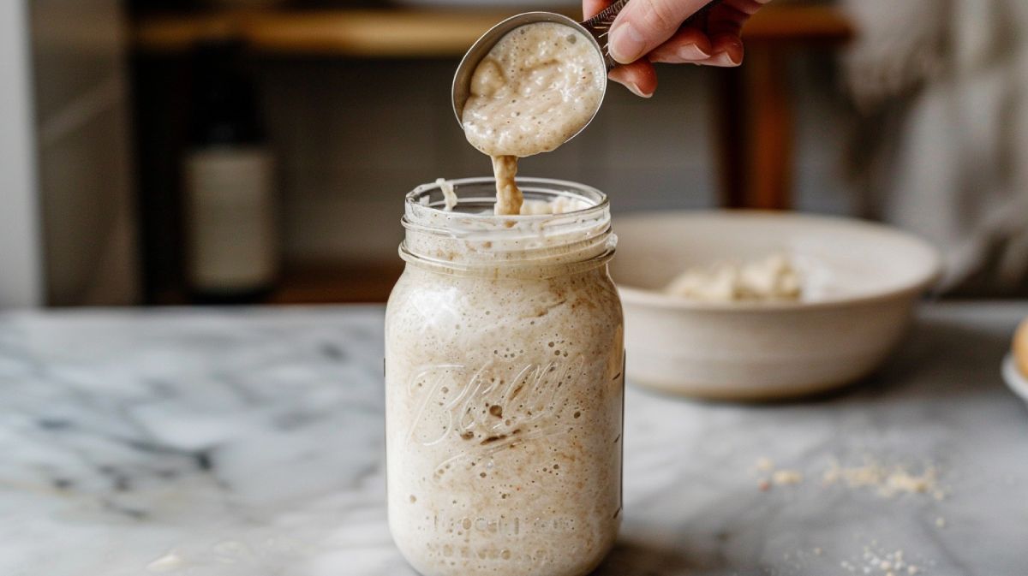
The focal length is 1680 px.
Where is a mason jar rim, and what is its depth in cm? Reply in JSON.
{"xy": [507, 230], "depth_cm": 76.2}
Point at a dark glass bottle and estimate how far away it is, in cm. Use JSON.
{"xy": [228, 184], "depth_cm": 157.4}
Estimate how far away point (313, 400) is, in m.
0.997
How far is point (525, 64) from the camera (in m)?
0.806
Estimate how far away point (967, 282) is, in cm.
155.3
